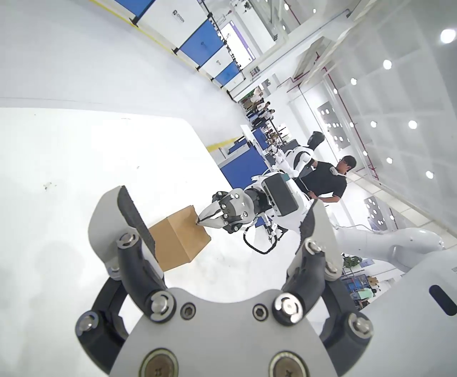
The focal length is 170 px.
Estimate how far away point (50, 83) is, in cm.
102.3
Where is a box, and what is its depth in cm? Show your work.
Position in the image: (178, 239)
Opposite edges: (166, 217), (190, 261)
Size in pixels = √((190 − 166)² + (261 − 217)²) = 50 px
True size ≈ 7.9 cm
Distance from the camera = focal length × true size / size in pixels = 170 × 7.9 / 50 = 26.9 cm
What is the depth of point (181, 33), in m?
3.359
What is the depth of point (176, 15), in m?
2.929
